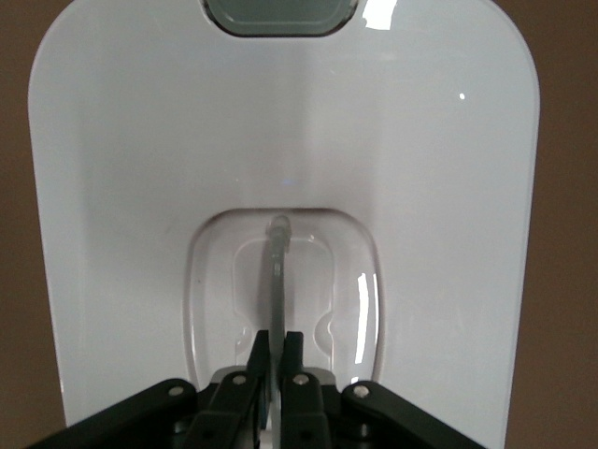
The distance between the camera and the surface at 486,110 comes out to 172 millimetres.
The distance between the camera and the surface at 64,246 comes out to 187 millimetres.
The estimated distance from the surface at 64,246 to the surface at 333,274 is 140 millimetres.
The surface at 451,432 has a depth from the camera of 93 millimetres.
Relative to the camera, the surface at 333,274 sits at a depth of 186 millimetres.
The camera sees the surface at 289,412 at a depth of 95 millimetres.
Looking through the camera, the surface at 333,335 is about 186 millimetres away.
